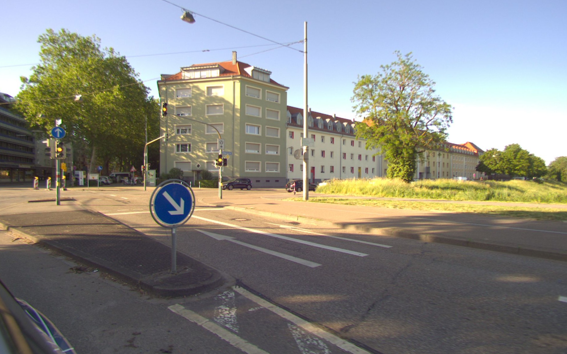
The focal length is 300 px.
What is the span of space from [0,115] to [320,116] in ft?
222

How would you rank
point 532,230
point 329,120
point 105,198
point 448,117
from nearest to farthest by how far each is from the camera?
point 532,230 → point 105,198 → point 448,117 → point 329,120

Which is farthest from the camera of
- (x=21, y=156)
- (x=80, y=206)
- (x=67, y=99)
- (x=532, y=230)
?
(x=21, y=156)

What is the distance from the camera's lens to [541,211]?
1000 centimetres

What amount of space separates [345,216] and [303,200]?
194 inches

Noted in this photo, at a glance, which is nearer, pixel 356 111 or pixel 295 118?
pixel 356 111

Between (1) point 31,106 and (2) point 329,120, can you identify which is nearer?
(1) point 31,106

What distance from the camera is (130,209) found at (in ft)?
35.3

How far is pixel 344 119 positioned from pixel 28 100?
57090mm

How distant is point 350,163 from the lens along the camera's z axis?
214ft

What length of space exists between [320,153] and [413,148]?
26.2 metres

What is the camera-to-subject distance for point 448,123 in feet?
107

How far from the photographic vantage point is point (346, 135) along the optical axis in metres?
64.0

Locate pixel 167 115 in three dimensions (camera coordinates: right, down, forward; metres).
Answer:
(-19.02, -9.72, 48.23)

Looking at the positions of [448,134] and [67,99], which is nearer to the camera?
[448,134]

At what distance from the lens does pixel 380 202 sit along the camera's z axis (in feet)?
43.2

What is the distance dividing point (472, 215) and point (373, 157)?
64.3 m

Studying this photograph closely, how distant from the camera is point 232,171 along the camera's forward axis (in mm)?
45647

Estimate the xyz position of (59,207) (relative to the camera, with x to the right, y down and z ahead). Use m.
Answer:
(-7.38, 0.98, 9.68)

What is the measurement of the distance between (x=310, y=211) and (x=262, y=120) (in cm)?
3867

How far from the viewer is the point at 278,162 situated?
51.0 meters

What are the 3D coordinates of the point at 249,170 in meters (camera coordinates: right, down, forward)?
(-5.36, -0.97, 46.68)

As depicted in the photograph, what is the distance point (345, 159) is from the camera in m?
63.7
